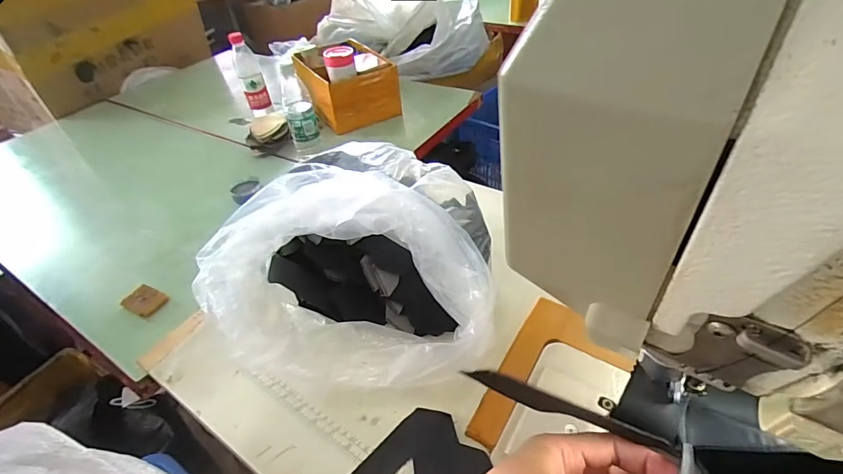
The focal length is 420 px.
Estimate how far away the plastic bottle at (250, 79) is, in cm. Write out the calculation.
Edge pixels: (234, 31), (262, 115)
Real size ~ 23.9 cm
Size in pixels = sqrt((262 - 234)**2 + (115 - 31)**2) = 89 px
Distance from the camera = focal length * real size / size in pixels = 420 * 23.9 / 89 = 112.8 cm
